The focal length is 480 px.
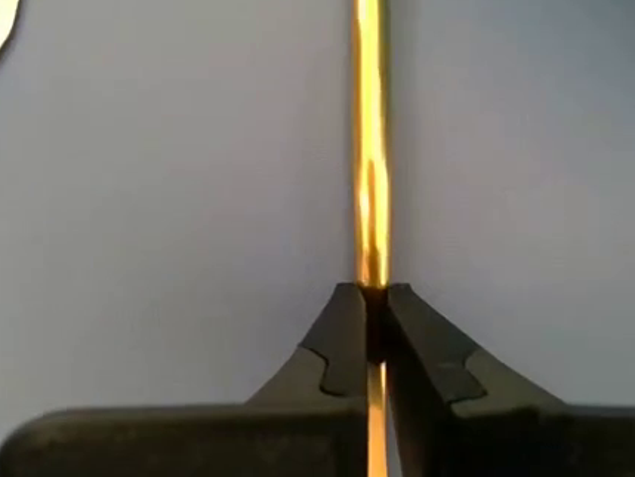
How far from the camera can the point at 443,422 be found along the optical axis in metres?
0.064

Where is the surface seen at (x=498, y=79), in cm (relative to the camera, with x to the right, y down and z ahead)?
(4.4, -3.8, 11.4)

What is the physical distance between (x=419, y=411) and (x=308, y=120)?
0.071 m

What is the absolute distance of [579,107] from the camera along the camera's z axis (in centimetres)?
11.4

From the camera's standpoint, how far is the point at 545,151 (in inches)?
4.49

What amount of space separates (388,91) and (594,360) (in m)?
0.082

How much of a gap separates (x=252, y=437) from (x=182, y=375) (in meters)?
0.088

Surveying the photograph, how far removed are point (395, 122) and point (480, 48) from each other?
2.7 centimetres

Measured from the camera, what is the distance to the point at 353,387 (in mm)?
63

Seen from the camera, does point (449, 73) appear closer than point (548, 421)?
No

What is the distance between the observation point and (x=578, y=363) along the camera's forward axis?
11.4cm

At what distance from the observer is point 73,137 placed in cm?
11.8

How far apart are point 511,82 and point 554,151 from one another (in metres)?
0.020

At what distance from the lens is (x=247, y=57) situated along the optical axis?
0.116 m

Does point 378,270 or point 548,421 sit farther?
point 378,270

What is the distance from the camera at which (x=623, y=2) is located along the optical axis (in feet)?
0.370

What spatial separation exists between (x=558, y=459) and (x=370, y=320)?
0.059 metres

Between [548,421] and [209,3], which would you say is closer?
[548,421]

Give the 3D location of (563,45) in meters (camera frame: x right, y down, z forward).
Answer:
(0.059, -0.047, 0.113)

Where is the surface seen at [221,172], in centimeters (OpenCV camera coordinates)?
(-2.3, -1.6, 11.6)

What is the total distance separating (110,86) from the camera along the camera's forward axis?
117 mm
